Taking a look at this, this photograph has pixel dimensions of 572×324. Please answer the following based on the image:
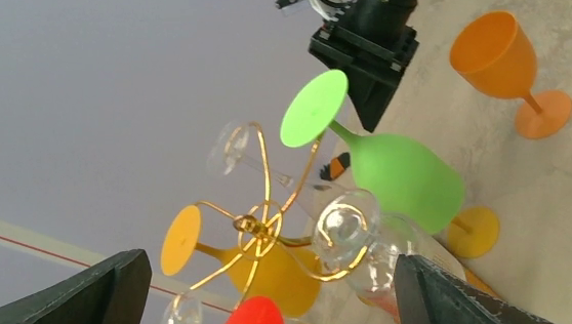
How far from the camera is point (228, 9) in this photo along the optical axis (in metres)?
0.80

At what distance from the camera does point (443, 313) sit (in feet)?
0.33

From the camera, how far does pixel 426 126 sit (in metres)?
0.75

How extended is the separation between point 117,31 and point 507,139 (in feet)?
1.98

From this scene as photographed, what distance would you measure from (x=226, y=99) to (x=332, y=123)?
47.4 cm

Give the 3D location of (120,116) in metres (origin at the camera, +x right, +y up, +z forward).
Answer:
(-0.257, 0.070, 0.694)

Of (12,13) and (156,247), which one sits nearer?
(12,13)

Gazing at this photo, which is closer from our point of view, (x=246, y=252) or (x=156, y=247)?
(x=246, y=252)

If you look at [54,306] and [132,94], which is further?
[132,94]

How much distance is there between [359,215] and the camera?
293 mm

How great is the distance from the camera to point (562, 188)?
524mm

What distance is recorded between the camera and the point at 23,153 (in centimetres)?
62.2

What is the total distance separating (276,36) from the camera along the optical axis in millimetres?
855

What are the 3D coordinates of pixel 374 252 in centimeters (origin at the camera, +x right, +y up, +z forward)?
(5.8, -5.9, 28.2)

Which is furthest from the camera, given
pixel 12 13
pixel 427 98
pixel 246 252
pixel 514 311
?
pixel 427 98

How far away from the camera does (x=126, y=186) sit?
69.6 cm

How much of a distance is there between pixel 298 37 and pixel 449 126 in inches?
13.81

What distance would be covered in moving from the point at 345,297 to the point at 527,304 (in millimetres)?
285

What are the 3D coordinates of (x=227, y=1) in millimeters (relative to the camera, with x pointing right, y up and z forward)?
(-104, 283, 799)

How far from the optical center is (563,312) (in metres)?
0.46

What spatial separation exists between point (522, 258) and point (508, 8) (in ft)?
1.44

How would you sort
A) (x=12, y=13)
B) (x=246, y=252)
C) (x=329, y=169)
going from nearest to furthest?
1. (x=246, y=252)
2. (x=12, y=13)
3. (x=329, y=169)

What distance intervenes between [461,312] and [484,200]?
1.823ft
